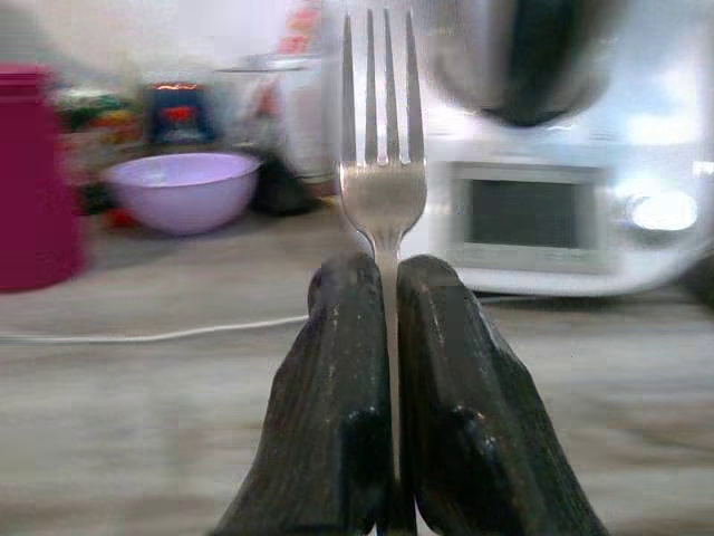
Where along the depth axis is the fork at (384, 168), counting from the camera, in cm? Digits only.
11.8

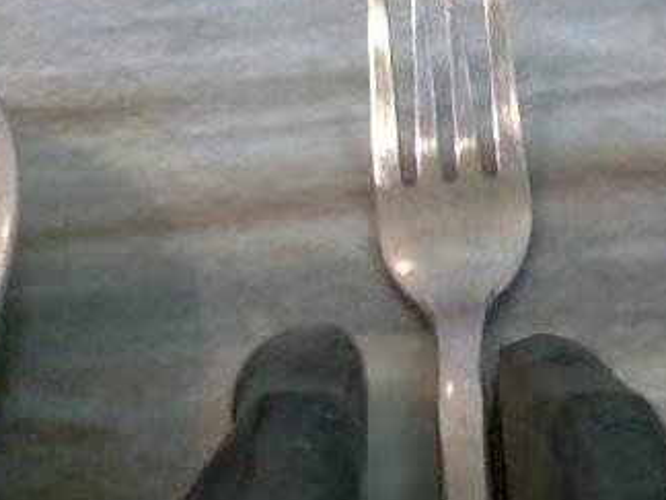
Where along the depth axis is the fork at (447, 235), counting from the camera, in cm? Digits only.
12.5

